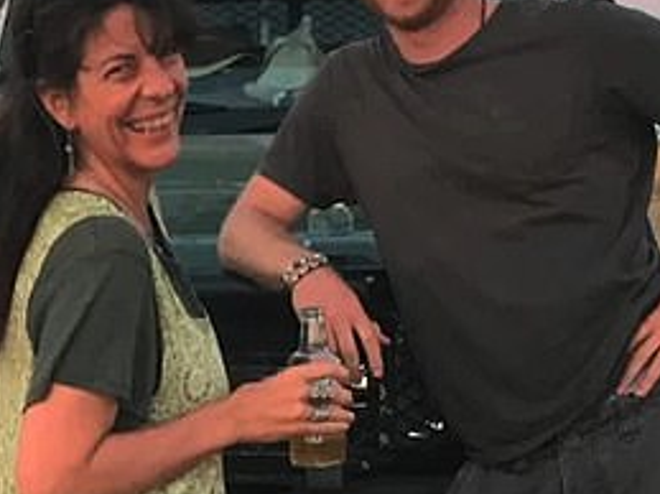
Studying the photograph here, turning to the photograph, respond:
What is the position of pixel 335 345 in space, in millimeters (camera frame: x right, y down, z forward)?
(9, 176, 3207)

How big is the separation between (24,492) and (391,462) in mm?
1221

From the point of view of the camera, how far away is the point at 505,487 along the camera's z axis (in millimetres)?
3285

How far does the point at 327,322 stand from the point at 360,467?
20.3 inches

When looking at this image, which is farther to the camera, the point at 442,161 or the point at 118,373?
the point at 442,161

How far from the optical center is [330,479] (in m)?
3.47

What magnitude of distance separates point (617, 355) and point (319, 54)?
2.23 metres

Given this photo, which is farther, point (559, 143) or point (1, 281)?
point (559, 143)

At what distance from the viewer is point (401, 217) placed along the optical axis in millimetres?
3276

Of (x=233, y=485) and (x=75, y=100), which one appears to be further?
(x=233, y=485)

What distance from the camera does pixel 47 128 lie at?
106 inches

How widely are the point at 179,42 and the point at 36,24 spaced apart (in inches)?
8.6

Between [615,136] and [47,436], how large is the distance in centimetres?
127

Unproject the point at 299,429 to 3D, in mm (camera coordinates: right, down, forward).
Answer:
(-44, 262, 2564)

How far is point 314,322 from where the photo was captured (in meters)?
2.93

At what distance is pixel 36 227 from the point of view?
262 centimetres

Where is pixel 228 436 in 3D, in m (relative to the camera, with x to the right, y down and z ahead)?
(-0.15, 0.27, 2.56)

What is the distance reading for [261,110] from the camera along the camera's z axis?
4.98 m

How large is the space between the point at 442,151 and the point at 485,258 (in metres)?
0.21

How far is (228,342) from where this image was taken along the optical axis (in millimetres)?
3647

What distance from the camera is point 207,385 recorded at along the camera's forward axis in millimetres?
2684
